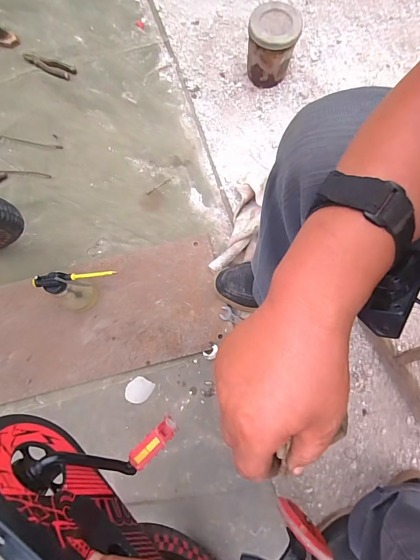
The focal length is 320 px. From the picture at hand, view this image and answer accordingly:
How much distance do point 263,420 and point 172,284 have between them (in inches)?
21.48

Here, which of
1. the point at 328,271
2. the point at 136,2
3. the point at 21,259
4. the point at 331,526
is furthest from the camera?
the point at 136,2

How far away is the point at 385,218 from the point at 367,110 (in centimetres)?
12.4

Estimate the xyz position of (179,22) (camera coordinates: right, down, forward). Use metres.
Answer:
(-0.092, -0.764, 0.945)

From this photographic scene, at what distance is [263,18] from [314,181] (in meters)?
0.705

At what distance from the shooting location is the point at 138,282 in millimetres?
722

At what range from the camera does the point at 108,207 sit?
779mm

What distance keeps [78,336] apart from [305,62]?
937mm

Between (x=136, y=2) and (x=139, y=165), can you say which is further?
(x=136, y=2)

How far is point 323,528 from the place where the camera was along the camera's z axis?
23.52 inches

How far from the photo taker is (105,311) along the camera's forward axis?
70.4 cm

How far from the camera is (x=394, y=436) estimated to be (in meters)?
0.649

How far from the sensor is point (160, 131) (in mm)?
839

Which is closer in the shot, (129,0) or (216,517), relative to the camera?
(216,517)

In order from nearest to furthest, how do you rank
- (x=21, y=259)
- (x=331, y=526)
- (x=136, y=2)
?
(x=331, y=526), (x=21, y=259), (x=136, y=2)

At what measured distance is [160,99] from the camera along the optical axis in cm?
86.8

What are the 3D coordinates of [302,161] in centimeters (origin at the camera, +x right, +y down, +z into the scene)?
(8.4, -10.8, 29.0)

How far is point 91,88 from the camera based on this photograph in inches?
34.04

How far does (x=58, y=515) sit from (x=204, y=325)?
0.407 meters

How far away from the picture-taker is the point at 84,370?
670mm

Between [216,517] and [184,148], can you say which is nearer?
[216,517]

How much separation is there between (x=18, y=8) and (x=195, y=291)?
3.338 feet

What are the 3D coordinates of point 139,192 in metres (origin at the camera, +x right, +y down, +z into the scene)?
(-0.175, -0.218, 0.794)
